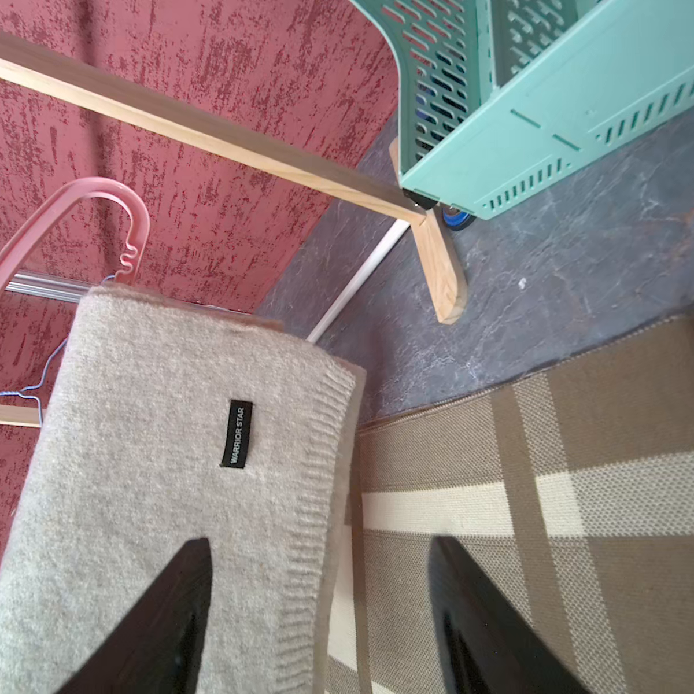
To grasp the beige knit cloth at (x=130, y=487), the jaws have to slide left.
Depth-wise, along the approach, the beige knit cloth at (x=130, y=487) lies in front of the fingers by 14.0 cm.
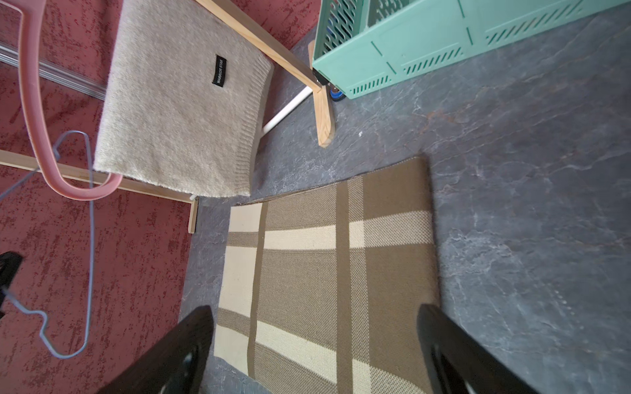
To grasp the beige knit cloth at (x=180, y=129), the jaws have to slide left.
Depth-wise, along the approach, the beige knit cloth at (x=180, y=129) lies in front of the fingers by 30.0 cm.
